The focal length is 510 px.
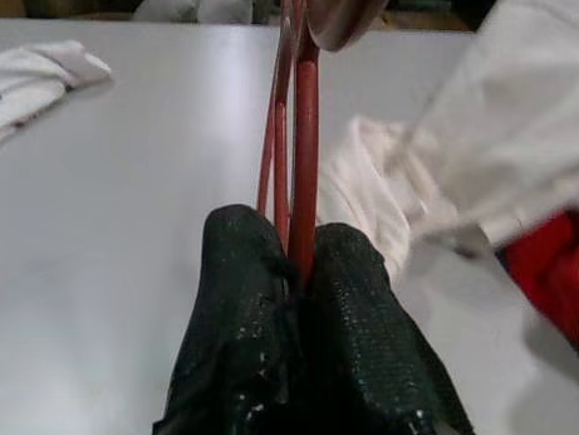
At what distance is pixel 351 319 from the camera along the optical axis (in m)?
0.068

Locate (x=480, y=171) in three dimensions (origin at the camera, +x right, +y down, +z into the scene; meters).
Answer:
(0.099, -0.024, 0.272)

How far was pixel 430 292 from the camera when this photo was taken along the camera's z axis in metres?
0.264

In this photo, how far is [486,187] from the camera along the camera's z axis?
270 mm

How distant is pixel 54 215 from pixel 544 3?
0.995 ft

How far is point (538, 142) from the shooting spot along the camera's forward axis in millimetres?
265

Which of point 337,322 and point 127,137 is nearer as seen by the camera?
point 337,322

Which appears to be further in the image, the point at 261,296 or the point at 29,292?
the point at 29,292

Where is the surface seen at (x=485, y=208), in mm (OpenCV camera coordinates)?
(100, -5, 269)

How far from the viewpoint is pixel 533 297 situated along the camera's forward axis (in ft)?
0.851

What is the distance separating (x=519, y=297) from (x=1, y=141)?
37.1 cm

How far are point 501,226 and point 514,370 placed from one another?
72 mm

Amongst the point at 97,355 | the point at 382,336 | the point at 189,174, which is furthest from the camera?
the point at 189,174

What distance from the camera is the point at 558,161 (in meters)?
0.260

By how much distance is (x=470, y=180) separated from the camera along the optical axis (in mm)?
274

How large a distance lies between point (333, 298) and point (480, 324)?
0.198 metres

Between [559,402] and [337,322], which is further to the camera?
[559,402]

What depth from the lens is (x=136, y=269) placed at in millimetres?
263

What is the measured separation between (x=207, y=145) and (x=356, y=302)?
0.333m

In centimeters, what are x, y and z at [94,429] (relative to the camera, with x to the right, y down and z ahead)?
(-7.3, 8.0, 18.8)

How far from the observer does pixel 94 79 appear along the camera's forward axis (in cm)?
48.6

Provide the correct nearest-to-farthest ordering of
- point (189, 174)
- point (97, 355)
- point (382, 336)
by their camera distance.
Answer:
point (382, 336) → point (97, 355) → point (189, 174)

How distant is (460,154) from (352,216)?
77 mm
